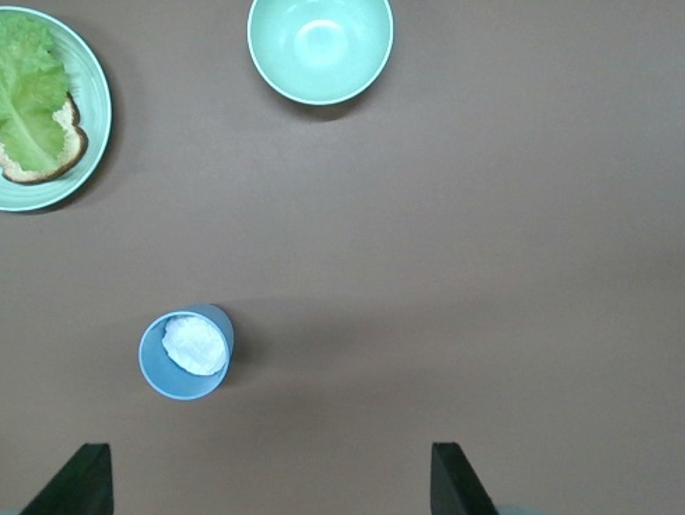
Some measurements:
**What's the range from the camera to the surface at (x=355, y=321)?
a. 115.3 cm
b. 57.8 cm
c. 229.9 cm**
b

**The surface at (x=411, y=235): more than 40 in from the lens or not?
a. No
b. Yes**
a

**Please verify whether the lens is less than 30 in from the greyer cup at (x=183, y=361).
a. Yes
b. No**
a

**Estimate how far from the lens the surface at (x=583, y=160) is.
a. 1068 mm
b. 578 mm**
b

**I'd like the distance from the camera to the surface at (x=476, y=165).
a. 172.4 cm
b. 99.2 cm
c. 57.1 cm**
c

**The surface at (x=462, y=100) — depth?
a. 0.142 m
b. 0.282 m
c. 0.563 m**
c

